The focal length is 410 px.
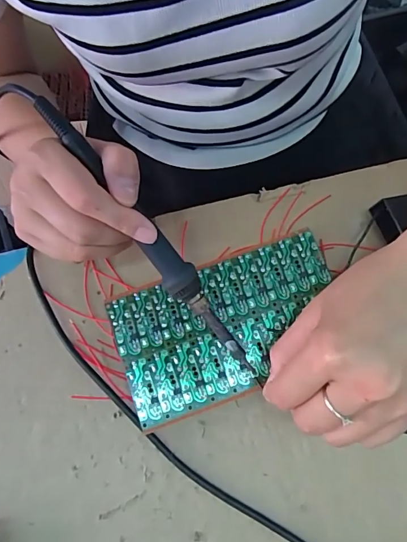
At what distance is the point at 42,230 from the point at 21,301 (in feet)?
0.280

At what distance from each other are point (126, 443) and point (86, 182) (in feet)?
0.571

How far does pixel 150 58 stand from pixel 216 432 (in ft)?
0.848

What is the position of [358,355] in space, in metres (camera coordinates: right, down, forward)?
(0.070, 0.038, 0.184)

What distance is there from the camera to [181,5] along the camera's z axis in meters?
0.242

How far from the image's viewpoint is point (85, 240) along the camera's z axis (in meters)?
0.237

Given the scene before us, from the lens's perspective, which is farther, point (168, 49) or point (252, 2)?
point (168, 49)

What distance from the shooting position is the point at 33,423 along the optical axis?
11.14 inches

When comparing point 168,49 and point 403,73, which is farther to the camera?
point 403,73

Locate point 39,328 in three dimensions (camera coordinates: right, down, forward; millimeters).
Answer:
(-120, 42, 300)

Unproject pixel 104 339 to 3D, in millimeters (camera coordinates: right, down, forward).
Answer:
(-72, 50, 299)

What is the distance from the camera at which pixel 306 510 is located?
0.262m

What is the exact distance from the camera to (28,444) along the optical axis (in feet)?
0.914

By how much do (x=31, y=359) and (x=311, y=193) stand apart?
0.247m

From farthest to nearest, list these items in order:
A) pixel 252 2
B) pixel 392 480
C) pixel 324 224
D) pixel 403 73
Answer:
pixel 403 73
pixel 324 224
pixel 392 480
pixel 252 2

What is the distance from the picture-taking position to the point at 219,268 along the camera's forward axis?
0.296 meters

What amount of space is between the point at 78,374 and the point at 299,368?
16.2 cm

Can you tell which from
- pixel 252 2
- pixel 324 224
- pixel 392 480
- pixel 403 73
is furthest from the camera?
pixel 403 73

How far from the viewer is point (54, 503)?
268 millimetres

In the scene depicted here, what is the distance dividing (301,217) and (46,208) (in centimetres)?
18.9

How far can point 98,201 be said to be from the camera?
0.224m

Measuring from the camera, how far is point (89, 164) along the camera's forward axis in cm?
24.0

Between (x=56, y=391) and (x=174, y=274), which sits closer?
(x=174, y=274)
